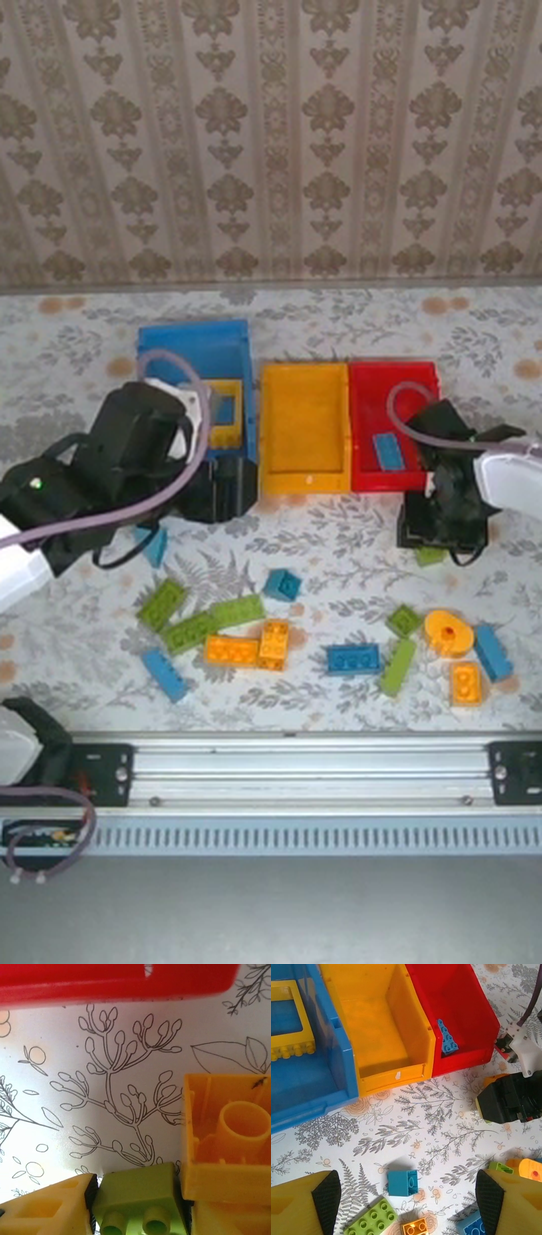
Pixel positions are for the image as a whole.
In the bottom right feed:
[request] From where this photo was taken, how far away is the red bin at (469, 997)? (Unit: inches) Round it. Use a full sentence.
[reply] The z-distance from the camera to the red bin at (469, 997) is 15 in.
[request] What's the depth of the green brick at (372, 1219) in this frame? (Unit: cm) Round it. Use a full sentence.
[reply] The z-distance from the camera to the green brick at (372, 1219) is 27 cm.
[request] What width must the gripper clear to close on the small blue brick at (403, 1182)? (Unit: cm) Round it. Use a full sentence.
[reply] The small blue brick at (403, 1182) has a width of 4 cm.
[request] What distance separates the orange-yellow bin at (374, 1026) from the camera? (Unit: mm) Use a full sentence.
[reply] The distance from the camera to the orange-yellow bin at (374, 1026) is 359 mm.
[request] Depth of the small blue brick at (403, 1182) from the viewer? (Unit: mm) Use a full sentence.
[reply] Seen from the camera, the small blue brick at (403, 1182) lies at a depth of 282 mm.
